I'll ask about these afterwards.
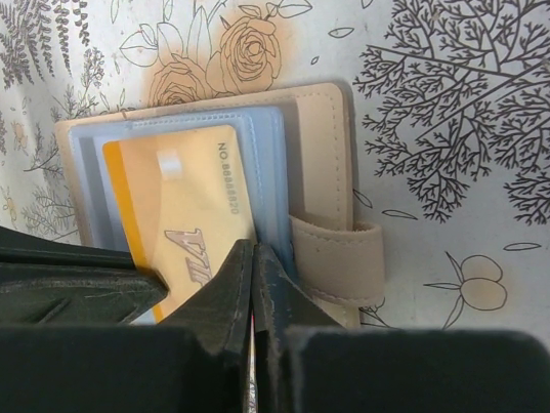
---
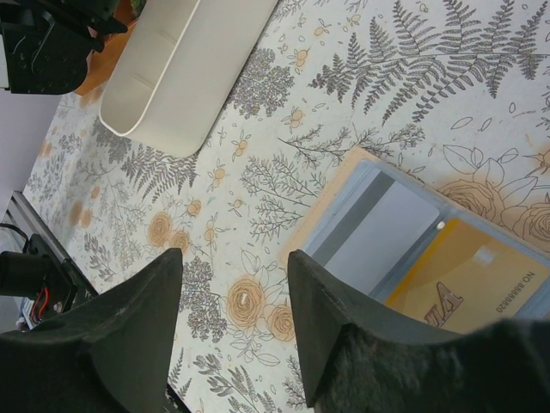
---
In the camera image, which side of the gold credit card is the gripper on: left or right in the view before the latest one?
right
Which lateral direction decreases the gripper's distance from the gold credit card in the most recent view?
right
